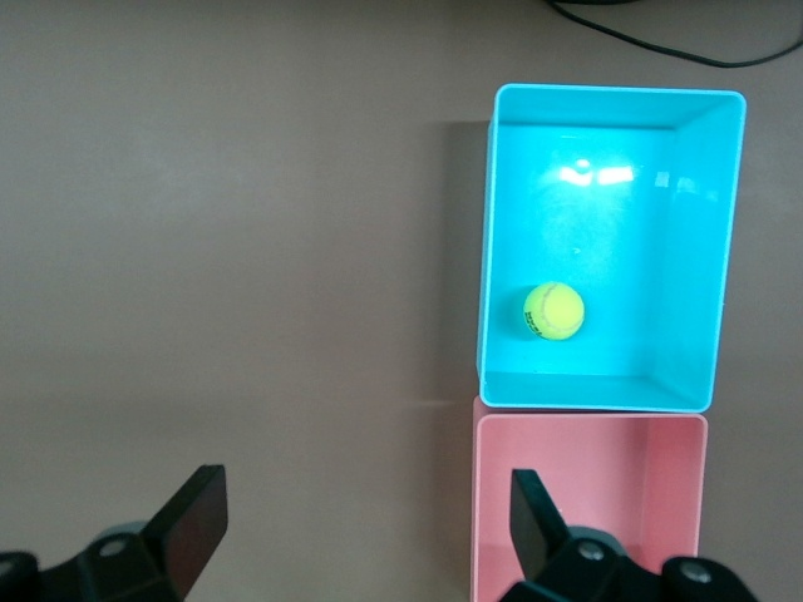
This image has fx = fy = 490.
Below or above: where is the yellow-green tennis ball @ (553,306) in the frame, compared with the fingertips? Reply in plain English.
In the frame, the yellow-green tennis ball @ (553,306) is above the fingertips.

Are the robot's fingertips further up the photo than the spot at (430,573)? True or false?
True.

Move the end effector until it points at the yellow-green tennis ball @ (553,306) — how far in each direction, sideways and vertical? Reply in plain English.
Centering the claw on the yellow-green tennis ball @ (553,306) means moving it 0.176 m right and 0.014 m up.

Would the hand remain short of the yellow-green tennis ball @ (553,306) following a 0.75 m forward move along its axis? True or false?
False.

